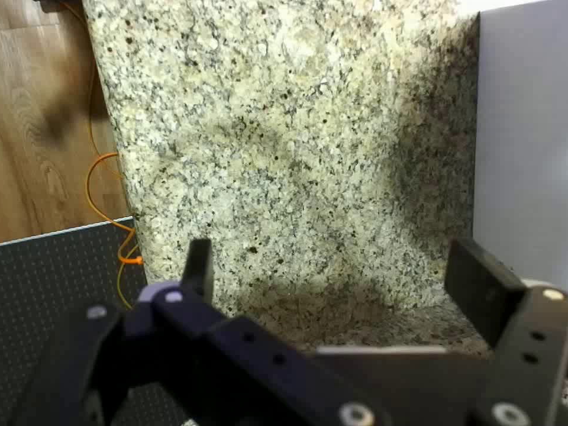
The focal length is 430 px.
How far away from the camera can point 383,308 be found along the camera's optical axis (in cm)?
63.1

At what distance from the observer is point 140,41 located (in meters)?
0.44

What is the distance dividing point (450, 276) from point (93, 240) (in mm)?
1259

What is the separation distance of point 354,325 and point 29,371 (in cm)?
111.1

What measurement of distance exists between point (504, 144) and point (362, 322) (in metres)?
0.30

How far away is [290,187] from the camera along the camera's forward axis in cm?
53.8

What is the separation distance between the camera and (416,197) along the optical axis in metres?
0.60

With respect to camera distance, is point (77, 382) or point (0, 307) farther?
point (0, 307)

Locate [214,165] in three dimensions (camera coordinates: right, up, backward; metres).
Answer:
(-0.081, 0.055, -0.498)

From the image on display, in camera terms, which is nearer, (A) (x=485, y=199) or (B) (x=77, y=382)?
(B) (x=77, y=382)

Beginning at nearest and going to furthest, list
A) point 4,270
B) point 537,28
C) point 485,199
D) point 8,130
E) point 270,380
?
1. point 270,380
2. point 537,28
3. point 485,199
4. point 8,130
5. point 4,270

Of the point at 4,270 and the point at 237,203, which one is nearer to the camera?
the point at 237,203

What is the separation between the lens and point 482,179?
61.8cm

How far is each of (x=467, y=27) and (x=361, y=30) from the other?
148 mm

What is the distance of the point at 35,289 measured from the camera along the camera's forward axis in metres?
1.21

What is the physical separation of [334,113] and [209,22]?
18.0cm

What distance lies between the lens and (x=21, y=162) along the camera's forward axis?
1.12 m

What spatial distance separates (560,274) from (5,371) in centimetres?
139.5

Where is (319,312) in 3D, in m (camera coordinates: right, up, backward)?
(0.047, -0.136, -0.597)

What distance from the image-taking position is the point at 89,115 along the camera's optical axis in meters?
1.17

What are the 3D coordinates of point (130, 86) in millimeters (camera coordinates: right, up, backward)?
(-162, 133, -446)

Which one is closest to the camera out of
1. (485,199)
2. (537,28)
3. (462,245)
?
(462,245)

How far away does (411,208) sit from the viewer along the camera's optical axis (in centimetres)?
60.6
